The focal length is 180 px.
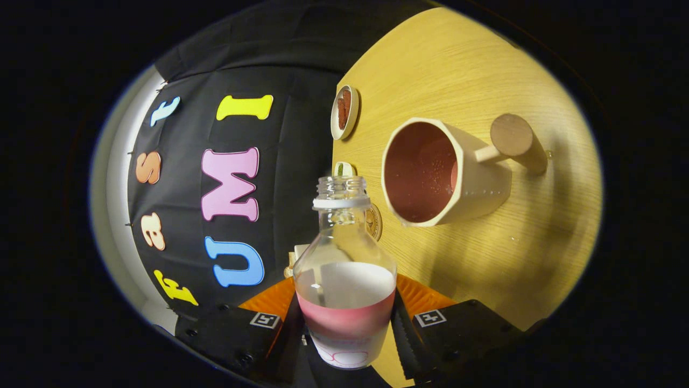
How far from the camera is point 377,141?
40.1 cm

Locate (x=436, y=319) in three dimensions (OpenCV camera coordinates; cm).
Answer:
(4.1, 6.4, 5.7)

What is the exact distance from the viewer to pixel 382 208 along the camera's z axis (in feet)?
1.225

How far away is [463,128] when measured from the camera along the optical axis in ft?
0.626

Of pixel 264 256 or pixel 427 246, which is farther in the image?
pixel 264 256

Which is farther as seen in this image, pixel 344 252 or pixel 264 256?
pixel 264 256

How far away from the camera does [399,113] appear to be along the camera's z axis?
0.323 m

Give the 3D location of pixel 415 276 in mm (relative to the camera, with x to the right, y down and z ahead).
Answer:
(114, 149, 266)

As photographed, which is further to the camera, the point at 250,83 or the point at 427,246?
the point at 250,83

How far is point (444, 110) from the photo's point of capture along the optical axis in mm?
218

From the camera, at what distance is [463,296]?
0.174m

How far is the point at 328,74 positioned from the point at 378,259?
3.528 feet

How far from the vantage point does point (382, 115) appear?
37.5 cm

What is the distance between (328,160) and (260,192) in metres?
0.339

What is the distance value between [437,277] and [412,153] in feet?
0.695

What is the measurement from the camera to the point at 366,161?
44.4cm

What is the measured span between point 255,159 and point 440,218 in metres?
0.749

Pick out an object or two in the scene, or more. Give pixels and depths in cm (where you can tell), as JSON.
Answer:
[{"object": "bright white strip", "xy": [116, 189]}, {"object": "cup", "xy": [430, 172], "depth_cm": 18.1}, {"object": "black cloth wall", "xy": [226, 161], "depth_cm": 60.4}, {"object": "pale wooden table", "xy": [484, 70]}]
